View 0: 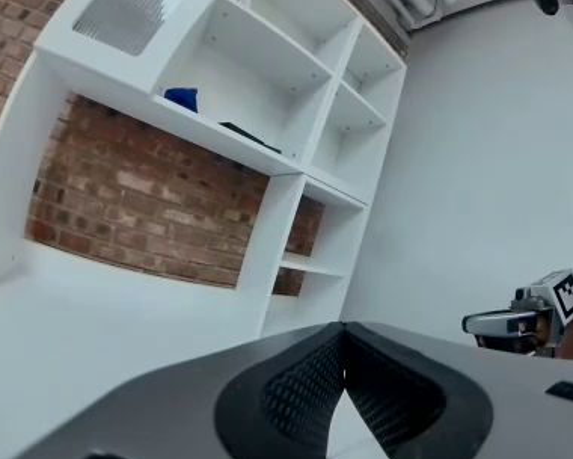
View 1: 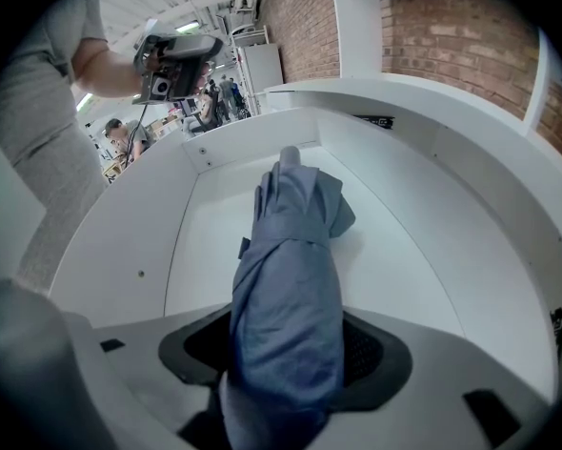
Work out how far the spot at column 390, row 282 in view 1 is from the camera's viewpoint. 100 millimetres
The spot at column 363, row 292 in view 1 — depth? 102 millimetres
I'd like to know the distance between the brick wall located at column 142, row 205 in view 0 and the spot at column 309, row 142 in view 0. 556 millimetres
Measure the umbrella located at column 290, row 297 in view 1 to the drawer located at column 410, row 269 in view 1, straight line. 118 millimetres
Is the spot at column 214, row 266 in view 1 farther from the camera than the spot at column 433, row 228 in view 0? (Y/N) N
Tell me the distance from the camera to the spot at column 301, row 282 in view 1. 75 millimetres
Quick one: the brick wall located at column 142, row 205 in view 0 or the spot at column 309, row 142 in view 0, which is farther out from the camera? the brick wall located at column 142, row 205 in view 0
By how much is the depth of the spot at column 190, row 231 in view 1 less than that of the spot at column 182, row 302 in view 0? 531 millimetres
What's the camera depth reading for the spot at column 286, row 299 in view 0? 904 millimetres
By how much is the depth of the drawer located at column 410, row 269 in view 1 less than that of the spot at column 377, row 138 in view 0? 655 millimetres
